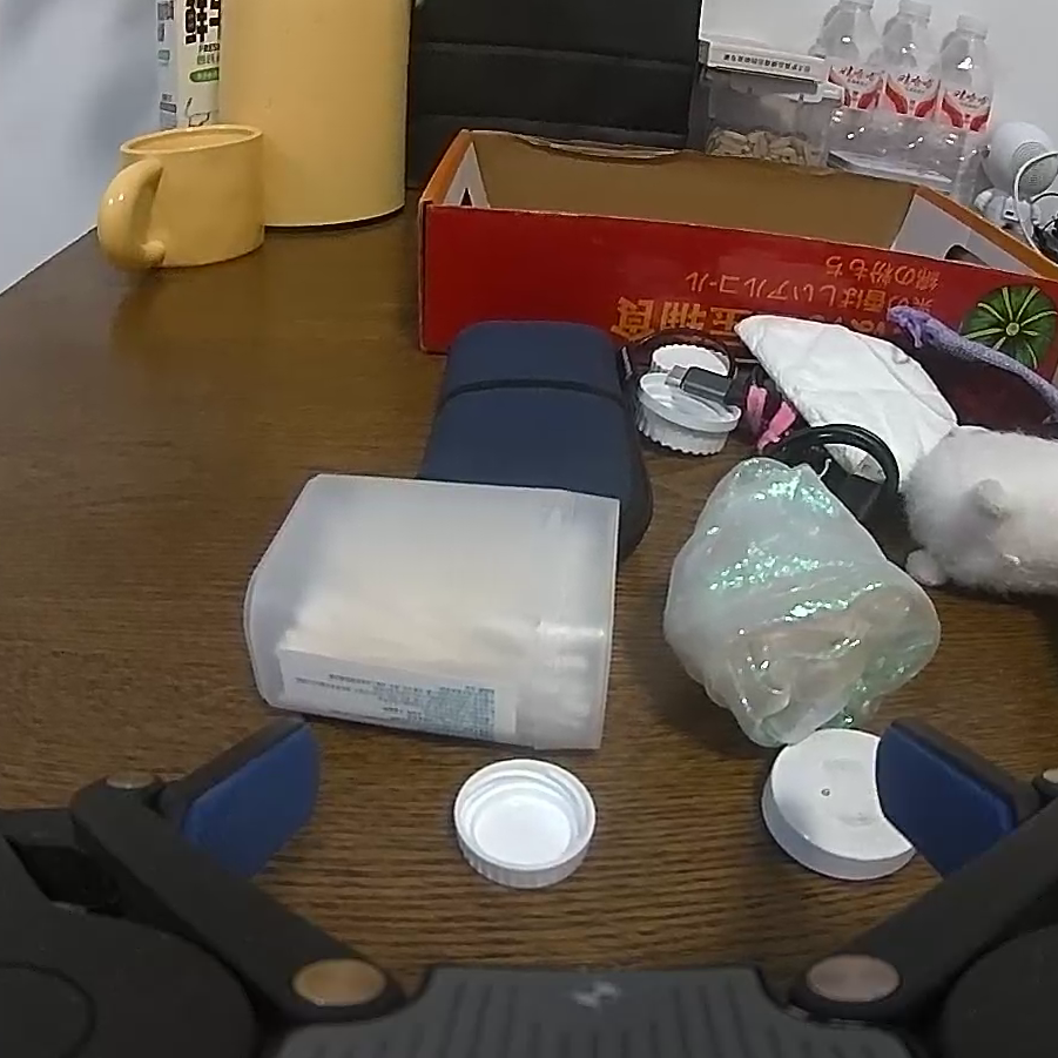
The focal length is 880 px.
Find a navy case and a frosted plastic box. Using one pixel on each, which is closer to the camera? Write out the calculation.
Navy case: pixel (530, 408), depth ≈ 29.3 cm
Frosted plastic box: pixel (405, 604), depth ≈ 19.0 cm
Depths: 19.0 < 29.3
Answer: frosted plastic box
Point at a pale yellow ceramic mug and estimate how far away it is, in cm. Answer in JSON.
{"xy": [183, 200], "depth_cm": 46.4}
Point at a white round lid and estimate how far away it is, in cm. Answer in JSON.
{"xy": [823, 815], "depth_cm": 18.5}
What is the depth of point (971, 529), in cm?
25.8
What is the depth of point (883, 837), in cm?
18.1
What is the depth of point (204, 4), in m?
0.536
